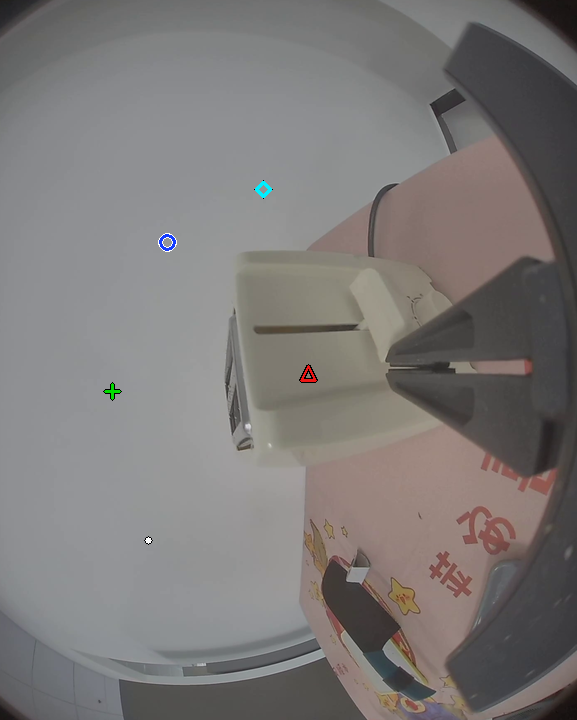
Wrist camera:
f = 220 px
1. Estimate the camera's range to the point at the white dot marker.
338 mm
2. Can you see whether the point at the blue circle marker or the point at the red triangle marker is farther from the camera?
the point at the blue circle marker
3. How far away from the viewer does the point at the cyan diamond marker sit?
329 mm
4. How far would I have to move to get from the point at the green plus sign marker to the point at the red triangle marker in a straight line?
362 mm
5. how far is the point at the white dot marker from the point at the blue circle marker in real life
620 mm
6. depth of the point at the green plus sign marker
291 mm
